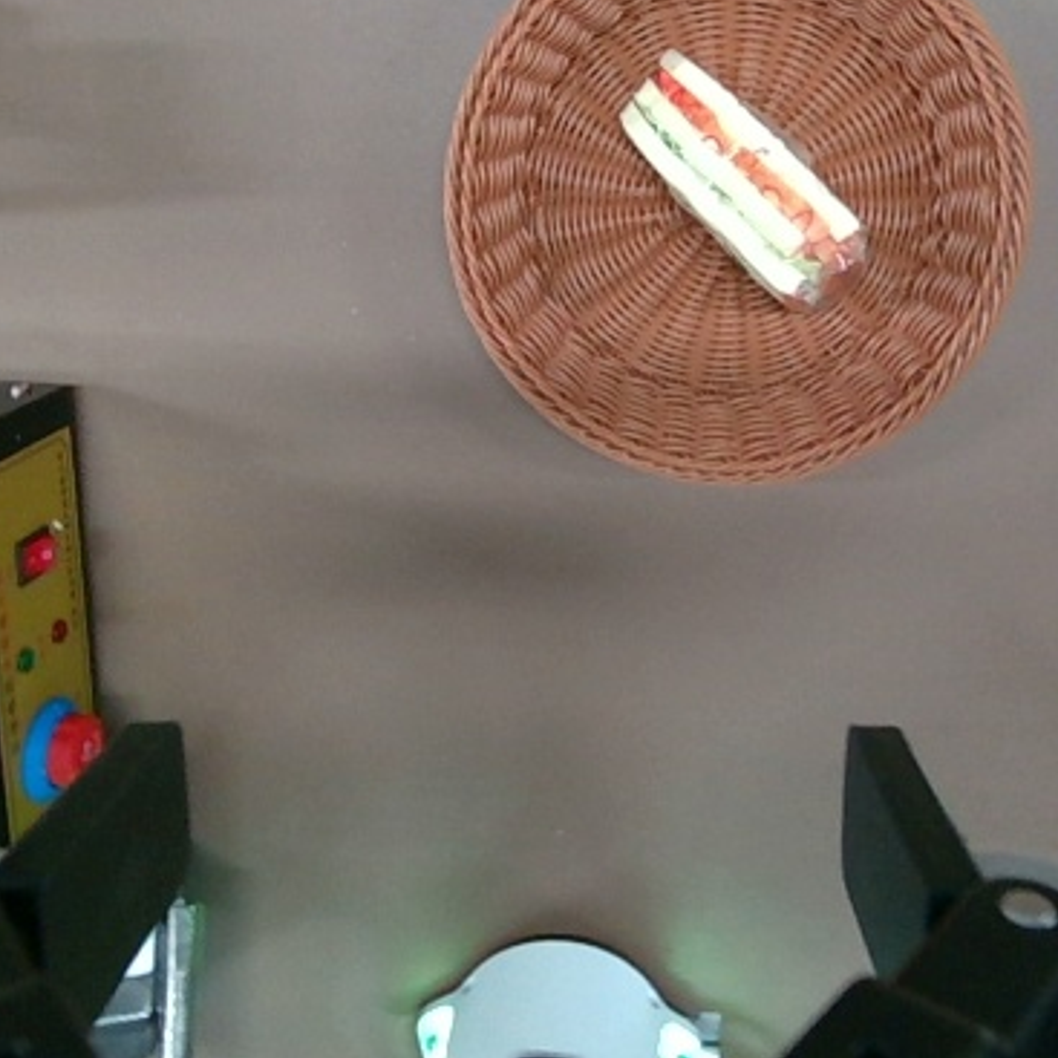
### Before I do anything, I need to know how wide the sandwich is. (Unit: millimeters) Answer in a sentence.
The width of the sandwich is 51 millimeters.

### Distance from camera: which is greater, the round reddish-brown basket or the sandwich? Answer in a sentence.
Ranking the round reddish-brown basket and the sandwich by depth, the farther comes out as the round reddish-brown basket.

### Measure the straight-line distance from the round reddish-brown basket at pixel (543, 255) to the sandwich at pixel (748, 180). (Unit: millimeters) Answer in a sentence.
The 3D distance between the round reddish-brown basket and the sandwich comes to 143 millimeters.

